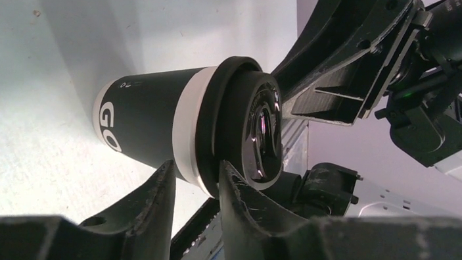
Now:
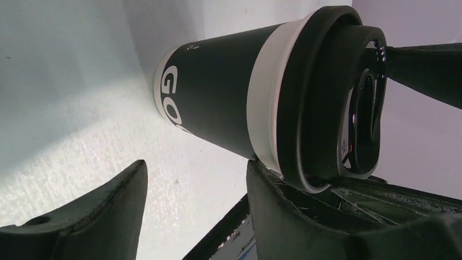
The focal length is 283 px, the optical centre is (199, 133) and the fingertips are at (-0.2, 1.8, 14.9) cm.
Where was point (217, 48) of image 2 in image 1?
[146, 89]
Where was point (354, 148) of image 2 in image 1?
[260, 164]
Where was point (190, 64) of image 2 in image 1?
[124, 102]
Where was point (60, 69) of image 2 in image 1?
out of view
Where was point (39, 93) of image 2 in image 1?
out of view
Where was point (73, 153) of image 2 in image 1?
[17, 181]
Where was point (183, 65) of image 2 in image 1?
[117, 102]
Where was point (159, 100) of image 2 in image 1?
[99, 129]
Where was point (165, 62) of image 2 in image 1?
[102, 96]
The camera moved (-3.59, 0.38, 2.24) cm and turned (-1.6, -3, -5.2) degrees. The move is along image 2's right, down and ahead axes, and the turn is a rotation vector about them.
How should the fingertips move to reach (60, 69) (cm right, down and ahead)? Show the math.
Match in image 1: out of view, so can't triangulate
Depth by eye: about 14.7 cm
Right of the camera = (x - centre x) * depth / focal length = (60 - 199) * 14.7 / 283 = -7.2 cm
Down from the camera = (y - centre y) * depth / focal length = (69 - 133) * 14.7 / 283 = -3.3 cm
From the fingertips = (right, down, depth) - fingertips = (-7.2, -3.3, 14.7) - (-0.2, 1.8, 14.9) = (-7.0, -5.1, -0.2) cm
Would closing now pinch that exact spot? no
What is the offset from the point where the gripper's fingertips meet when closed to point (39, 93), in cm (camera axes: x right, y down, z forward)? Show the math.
Match in image 1: out of view, so can't triangulate
Depth by eye: about 14.1 cm
Right of the camera = (x - centre x) * depth / focal length = (39 - 199) * 14.1 / 283 = -8.0 cm
Down from the camera = (y - centre y) * depth / focal length = (93 - 133) * 14.1 / 283 = -2.0 cm
From the fingertips = (right, down, depth) - fingertips = (-8.0, -2.0, 14.1) - (-0.2, 1.8, 14.9) = (-7.8, -3.8, -0.8) cm
Would closing now pinch that exact spot? no
